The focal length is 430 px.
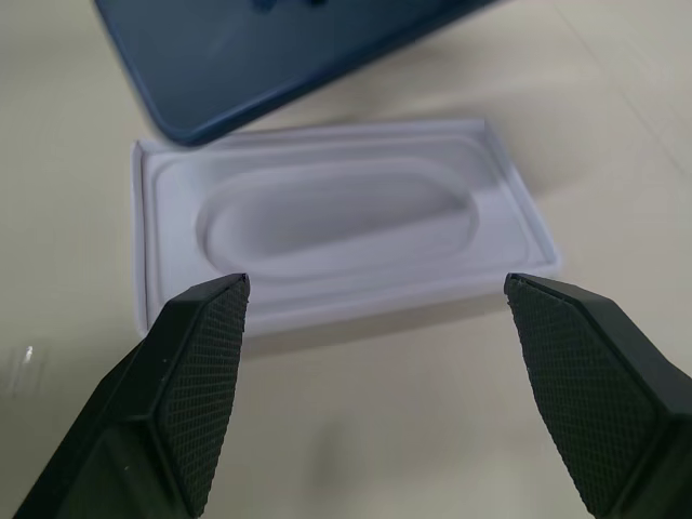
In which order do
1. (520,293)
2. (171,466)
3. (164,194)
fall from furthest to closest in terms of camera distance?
(164,194) → (520,293) → (171,466)

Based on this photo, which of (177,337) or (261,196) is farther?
(261,196)

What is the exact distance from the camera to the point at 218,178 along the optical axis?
0.644 ft

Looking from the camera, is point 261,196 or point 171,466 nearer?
point 171,466

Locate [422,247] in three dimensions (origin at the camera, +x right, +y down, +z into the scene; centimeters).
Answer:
(3.6, -0.5, 19.0)

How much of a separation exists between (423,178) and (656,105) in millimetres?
176

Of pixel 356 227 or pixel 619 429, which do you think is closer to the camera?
pixel 619 429

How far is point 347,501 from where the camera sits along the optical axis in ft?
0.419

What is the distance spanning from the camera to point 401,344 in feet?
0.526

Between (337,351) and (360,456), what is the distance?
0.123ft

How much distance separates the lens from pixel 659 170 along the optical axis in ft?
0.765

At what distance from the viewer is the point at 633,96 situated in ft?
0.871

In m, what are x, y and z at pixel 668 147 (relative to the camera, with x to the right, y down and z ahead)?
(0.191, -0.065, 0.244)

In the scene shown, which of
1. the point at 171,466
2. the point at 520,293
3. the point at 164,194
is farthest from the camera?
the point at 164,194

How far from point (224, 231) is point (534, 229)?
0.141 meters

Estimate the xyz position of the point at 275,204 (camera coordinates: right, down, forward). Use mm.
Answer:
(-29, -24, 193)

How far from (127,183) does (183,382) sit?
15.3 cm

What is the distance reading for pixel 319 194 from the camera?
19.9 centimetres

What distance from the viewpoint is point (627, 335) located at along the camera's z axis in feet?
0.219

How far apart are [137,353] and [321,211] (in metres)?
0.137

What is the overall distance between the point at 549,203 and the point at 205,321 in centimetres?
19.1

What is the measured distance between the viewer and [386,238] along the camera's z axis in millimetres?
191

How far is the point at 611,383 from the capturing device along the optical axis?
64 mm
